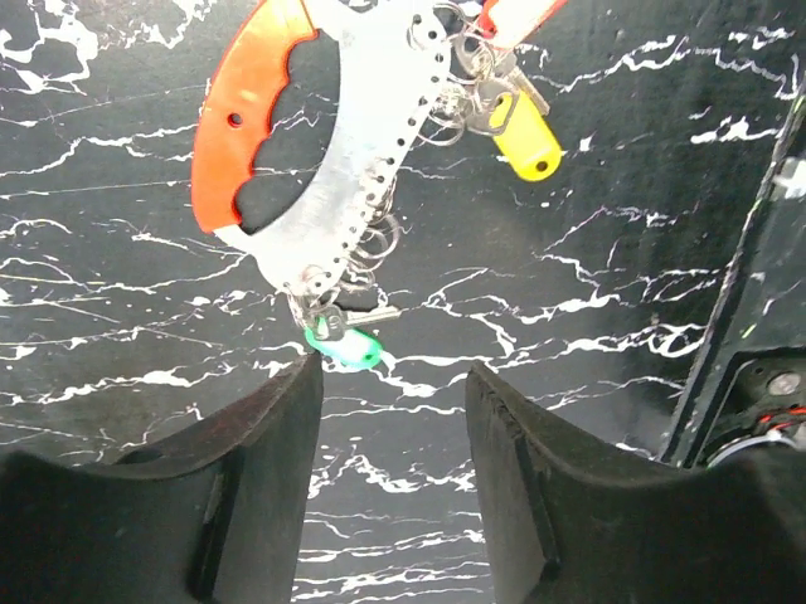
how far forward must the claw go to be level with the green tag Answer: ~0.089 meters
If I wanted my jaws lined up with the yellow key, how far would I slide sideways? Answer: right: 0.063 meters
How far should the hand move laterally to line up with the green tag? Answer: left: 0.021 meters
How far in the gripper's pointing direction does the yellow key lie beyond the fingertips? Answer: ~0.125 meters
